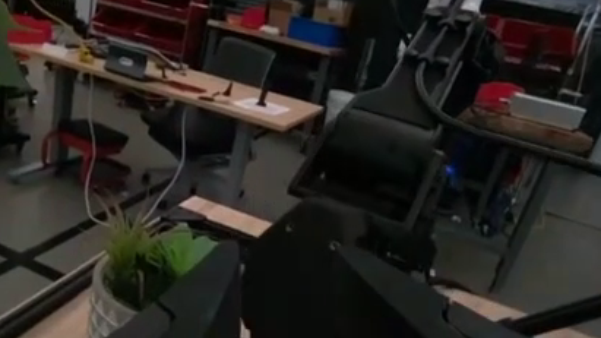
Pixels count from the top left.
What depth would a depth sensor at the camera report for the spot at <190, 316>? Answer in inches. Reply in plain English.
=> 2.7 inches or so.
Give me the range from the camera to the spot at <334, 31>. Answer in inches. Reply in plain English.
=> Looks like 207.5 inches.
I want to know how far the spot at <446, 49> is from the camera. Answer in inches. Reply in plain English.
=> Looks like 16.6 inches.
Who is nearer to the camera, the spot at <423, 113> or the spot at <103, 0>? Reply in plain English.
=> Closer: the spot at <423, 113>
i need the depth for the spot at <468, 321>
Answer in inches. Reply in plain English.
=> I'd estimate 2.7 inches.
